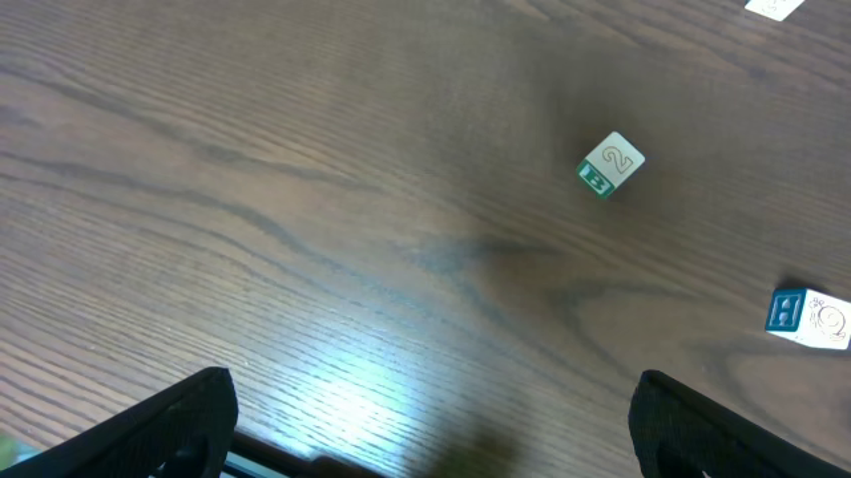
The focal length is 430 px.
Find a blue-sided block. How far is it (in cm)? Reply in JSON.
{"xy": [806, 319], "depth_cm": 26.9}
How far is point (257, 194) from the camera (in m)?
0.339
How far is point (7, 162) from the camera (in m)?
0.356
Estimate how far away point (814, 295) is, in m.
0.271
